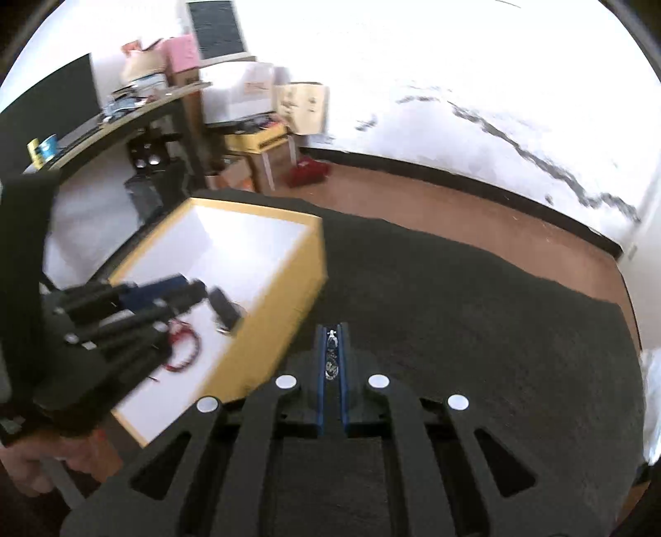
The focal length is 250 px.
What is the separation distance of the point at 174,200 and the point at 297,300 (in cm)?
103.6

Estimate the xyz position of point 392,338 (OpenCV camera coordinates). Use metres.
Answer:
(0.075, 0.084, 0.298)

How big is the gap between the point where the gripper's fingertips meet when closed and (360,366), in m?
0.04

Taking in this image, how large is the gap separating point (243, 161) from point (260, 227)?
104.2 cm

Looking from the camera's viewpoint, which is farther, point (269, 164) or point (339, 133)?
point (339, 133)

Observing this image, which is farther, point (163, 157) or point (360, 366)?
point (163, 157)

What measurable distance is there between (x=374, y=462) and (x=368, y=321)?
6.91 inches

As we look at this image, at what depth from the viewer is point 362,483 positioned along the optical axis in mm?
184

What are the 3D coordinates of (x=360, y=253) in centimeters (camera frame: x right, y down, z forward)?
(4.6, -2.8, 40.5)

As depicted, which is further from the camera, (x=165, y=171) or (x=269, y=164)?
(x=269, y=164)

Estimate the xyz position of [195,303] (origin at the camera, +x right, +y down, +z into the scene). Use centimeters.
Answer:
(-10.1, 2.5, 16.8)

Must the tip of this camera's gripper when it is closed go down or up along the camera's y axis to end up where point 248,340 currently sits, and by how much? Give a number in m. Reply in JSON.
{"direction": "down", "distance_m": 0.028}

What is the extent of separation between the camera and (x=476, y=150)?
114.0 centimetres

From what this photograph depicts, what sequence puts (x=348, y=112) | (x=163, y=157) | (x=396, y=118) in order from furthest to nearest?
(x=348, y=112) > (x=396, y=118) > (x=163, y=157)

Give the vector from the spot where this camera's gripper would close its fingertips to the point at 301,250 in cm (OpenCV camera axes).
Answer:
(-3.5, -5.9, 15.3)

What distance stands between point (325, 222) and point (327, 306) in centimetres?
18.7

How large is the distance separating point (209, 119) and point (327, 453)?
4.891ft

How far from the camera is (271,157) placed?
130.7 cm

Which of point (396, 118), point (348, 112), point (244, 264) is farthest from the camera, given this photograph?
point (348, 112)

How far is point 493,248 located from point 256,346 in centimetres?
117.2

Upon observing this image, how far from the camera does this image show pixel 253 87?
1093 mm

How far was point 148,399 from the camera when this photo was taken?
241 mm

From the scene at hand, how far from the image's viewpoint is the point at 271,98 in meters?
1.29

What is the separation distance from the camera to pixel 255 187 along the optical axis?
1.38 meters

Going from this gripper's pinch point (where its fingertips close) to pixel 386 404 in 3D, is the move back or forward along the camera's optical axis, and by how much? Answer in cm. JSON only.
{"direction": "back", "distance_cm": 6.1}

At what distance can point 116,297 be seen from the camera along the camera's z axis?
0.410ft

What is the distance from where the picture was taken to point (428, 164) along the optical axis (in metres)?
1.36
